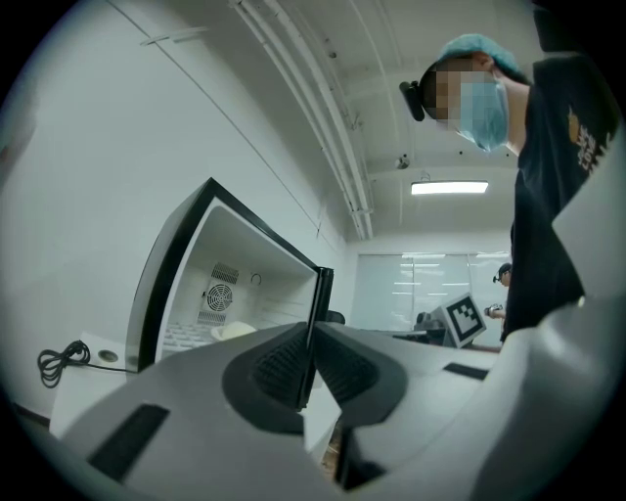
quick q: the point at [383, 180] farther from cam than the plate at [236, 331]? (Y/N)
Y
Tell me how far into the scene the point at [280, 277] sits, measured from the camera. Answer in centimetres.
Looks like 53.3 cm.
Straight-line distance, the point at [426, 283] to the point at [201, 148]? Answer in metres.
I'd say 3.436 m.
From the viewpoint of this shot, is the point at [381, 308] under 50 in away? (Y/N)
N
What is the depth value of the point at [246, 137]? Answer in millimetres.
Approximately 946 mm.
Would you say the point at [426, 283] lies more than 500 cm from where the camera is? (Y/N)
N
